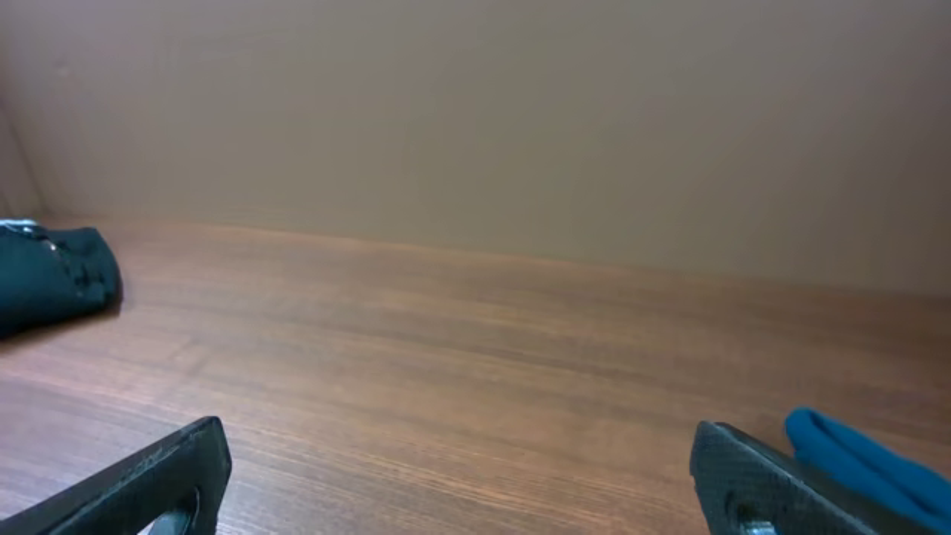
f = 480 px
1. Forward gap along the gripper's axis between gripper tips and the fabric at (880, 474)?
14.2 centimetres
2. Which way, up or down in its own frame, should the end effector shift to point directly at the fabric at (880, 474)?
down
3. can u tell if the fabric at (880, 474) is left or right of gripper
right
